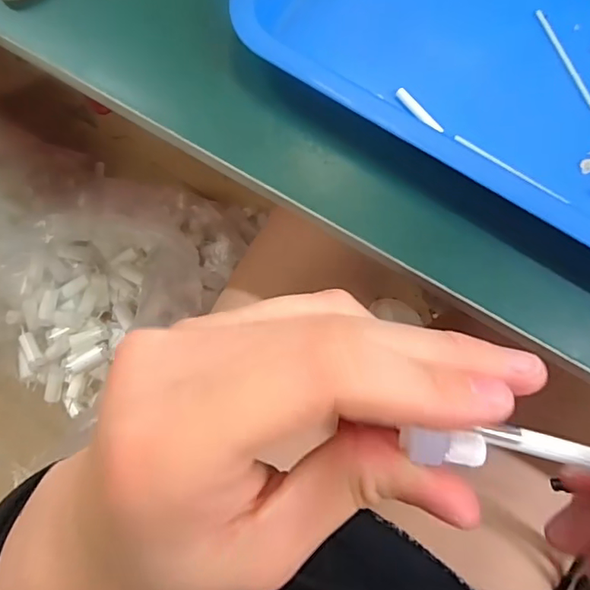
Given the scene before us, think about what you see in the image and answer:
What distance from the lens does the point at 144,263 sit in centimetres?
71.0

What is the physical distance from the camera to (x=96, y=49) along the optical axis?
274 mm

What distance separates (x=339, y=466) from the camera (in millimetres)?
129

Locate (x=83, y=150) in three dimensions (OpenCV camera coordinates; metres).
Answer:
(-0.408, -0.281, 0.932)

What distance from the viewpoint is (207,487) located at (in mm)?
107

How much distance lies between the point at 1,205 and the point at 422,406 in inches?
27.83

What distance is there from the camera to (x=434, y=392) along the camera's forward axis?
0.111m

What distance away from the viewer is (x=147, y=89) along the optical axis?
277mm

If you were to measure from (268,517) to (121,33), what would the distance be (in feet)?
0.877

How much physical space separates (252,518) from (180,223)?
0.691 metres

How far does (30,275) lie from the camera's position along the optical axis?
69.9cm

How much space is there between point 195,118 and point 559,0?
0.680 feet

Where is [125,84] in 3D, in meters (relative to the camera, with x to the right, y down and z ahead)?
(-0.099, -0.123, 0.277)

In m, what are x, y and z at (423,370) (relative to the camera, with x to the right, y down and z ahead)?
(0.026, 0.014, 0.113)

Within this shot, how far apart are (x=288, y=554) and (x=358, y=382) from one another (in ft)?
0.173

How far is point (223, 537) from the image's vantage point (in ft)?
0.415

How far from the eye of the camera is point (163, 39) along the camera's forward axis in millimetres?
274
